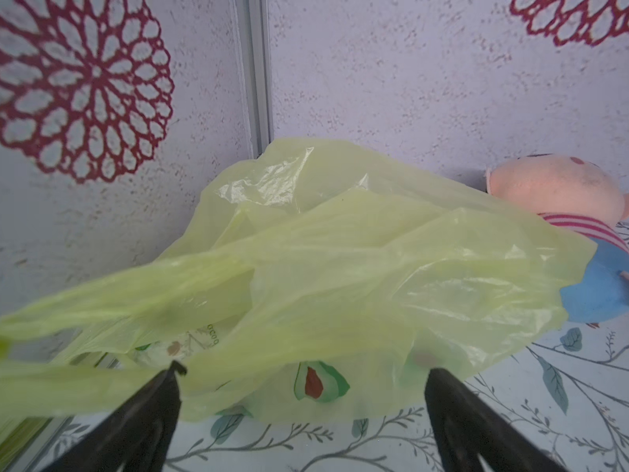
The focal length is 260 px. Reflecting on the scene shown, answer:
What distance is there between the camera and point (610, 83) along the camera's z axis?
28.6 centimetres

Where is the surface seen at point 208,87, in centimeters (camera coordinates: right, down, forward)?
(-14.5, -19.0, 35.6)

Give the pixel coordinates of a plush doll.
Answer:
[588, 228]

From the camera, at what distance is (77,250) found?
0.244 m

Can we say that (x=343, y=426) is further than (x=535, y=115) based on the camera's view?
No

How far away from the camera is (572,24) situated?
0.267 m

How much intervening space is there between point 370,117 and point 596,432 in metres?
0.362

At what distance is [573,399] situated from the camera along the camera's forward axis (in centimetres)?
19.9

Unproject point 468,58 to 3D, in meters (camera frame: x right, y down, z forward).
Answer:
(0.177, -0.192, 0.305)

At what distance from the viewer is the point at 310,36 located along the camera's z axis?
0.336 metres

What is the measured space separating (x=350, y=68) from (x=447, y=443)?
0.375 meters

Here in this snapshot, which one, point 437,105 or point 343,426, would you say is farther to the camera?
point 437,105

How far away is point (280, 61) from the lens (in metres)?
0.366

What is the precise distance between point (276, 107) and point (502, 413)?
42.4 centimetres

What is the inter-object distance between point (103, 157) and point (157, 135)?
6.7 centimetres

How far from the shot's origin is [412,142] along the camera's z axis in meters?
0.383

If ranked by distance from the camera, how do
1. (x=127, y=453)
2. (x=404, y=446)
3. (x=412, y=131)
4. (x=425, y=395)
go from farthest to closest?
(x=412, y=131)
(x=404, y=446)
(x=425, y=395)
(x=127, y=453)

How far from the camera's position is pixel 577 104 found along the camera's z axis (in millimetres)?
304
